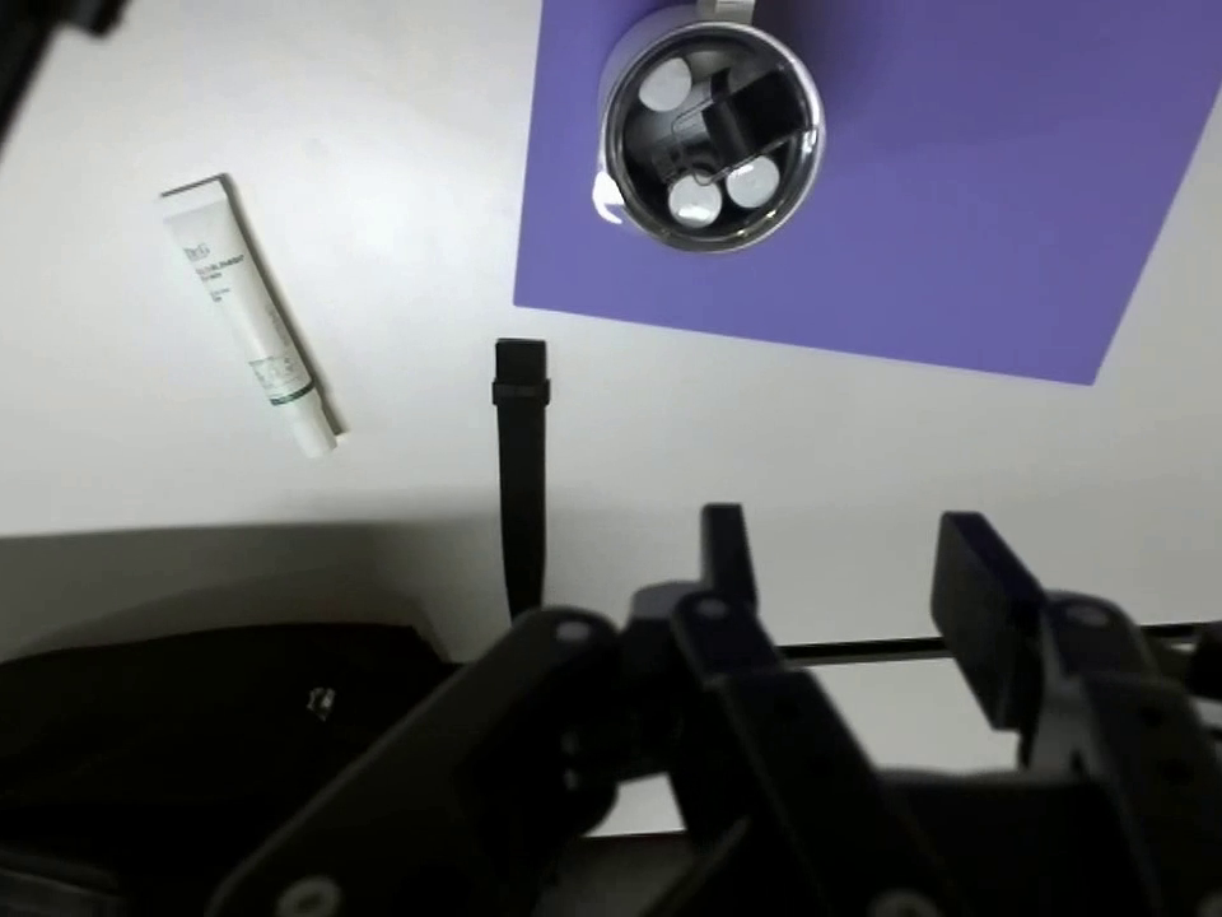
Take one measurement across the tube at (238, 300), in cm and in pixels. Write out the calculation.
Physical span ≈ 14.2 cm
Opposite edges: (187, 186), (309, 456)
Span in pixels = √((309 − 187)² + (456 − 186)²) = 296 px
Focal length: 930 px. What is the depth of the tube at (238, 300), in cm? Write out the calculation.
Distance from the camera = focal length × physical span / span in pixels = 930 × 14.2 / 296 = 44.6 cm
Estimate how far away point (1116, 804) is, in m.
0.085
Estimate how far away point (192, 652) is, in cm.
51.5
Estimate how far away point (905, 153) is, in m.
0.460
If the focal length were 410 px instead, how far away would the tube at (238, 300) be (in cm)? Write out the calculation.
Distance from the camera = focal length × physical span / span in pixels = 410 × 14.2 / 296 = 19.7 cm
